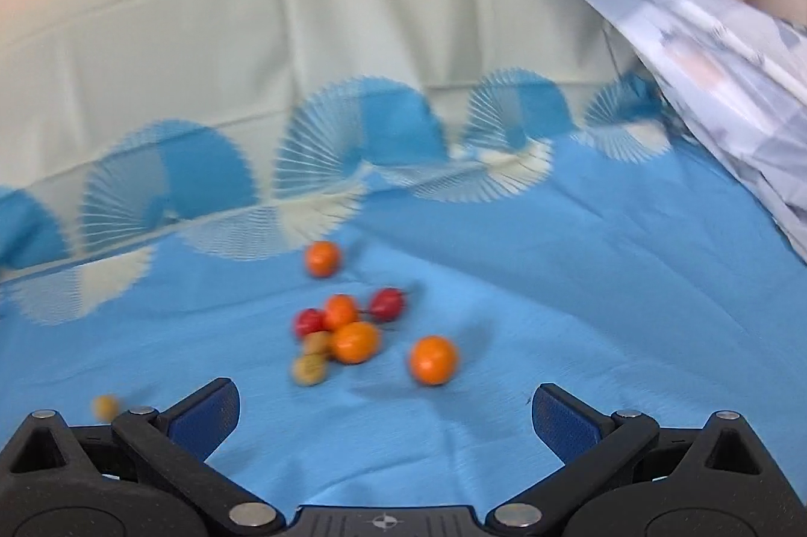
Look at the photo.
Prompt: is the orange thinner than 6 cm across
(Y/N)
Response: Y

Prompt: Estimate the camera's range to the orange.
Response: 33.5 cm

